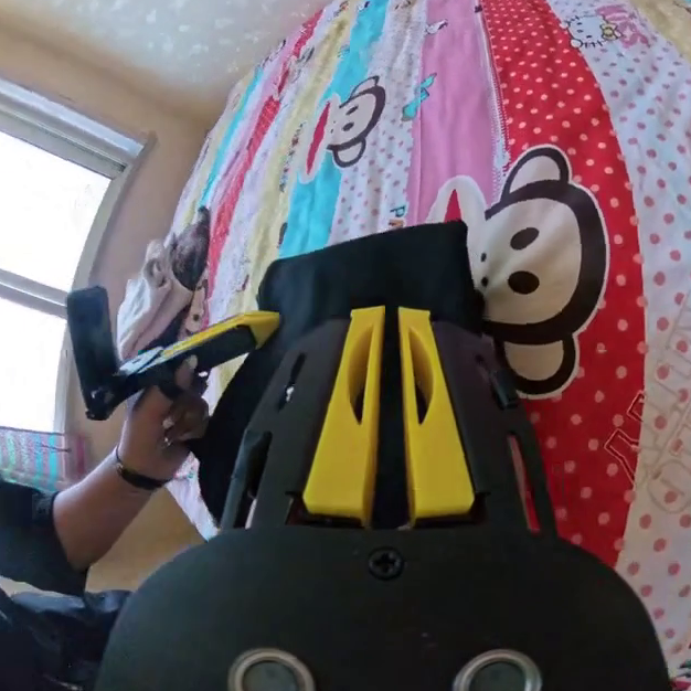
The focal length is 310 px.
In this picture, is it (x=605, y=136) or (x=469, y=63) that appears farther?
(x=469, y=63)

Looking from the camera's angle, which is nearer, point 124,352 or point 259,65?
point 124,352

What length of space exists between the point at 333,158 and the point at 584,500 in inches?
18.72

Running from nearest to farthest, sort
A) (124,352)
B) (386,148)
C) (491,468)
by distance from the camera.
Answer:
(491,468) < (386,148) < (124,352)

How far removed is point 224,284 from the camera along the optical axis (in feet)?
1.805

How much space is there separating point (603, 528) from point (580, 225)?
0.668 feet

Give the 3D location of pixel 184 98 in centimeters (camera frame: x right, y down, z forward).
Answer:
(-94.8, -132.7, 125.8)

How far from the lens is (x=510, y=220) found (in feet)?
0.690

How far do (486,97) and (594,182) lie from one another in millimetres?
170

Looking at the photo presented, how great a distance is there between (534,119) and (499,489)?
0.308m

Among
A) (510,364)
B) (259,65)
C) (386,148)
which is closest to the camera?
(510,364)

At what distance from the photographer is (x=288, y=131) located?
527mm

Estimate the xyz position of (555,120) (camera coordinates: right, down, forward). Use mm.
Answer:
(180, -198, 184)

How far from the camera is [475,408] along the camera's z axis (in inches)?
3.01

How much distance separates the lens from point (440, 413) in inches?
3.04

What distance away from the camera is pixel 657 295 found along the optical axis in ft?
0.415

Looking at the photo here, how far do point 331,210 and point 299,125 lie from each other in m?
0.288

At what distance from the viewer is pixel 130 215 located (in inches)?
50.74

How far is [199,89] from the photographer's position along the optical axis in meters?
1.210

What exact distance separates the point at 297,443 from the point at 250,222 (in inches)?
21.59

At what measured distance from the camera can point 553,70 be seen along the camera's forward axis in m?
0.183

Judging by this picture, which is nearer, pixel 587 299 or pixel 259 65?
pixel 587 299

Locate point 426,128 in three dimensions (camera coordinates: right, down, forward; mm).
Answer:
(87, -249, 291)
